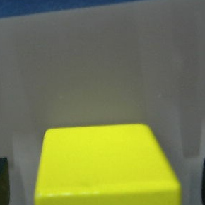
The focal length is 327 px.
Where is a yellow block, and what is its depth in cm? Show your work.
Location: (107, 181)
Edges: (37, 177), (176, 177)
Size in pixels = 176 - 37 = 139 px
True size: about 5.3 cm
Distance from the camera = focal length * true size / size in pixels = 327 * 5.3 / 139 = 12.5 cm
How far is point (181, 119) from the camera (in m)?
0.167
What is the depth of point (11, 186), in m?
0.176
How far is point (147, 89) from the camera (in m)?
0.163
